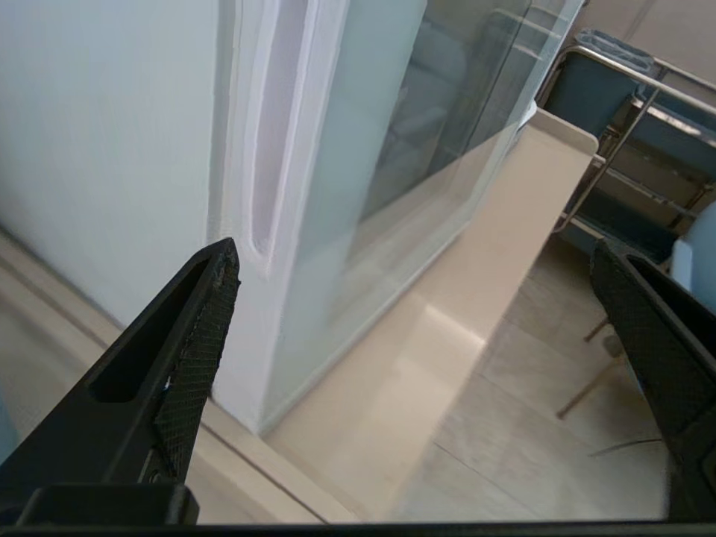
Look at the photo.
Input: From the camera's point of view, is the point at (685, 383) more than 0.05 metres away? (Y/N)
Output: Y
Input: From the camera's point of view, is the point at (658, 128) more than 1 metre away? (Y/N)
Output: Y
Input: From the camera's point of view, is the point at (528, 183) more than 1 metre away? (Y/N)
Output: N
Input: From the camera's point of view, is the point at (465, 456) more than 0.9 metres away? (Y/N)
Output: Y
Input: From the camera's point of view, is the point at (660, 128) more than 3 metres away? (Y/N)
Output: N
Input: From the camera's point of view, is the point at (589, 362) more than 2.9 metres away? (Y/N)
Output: N
